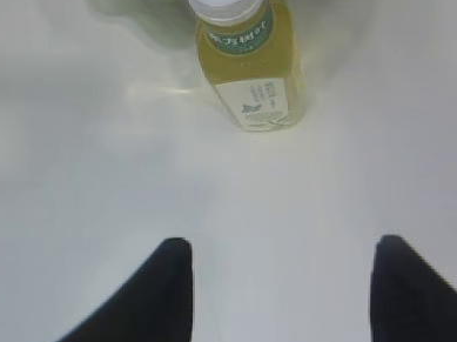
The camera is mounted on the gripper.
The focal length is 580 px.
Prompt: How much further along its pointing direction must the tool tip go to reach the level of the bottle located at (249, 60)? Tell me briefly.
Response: Around 22.9 centimetres to go.

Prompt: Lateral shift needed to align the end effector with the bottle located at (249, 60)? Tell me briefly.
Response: For the bottle located at (249, 60): 1.6 centimetres to the left.

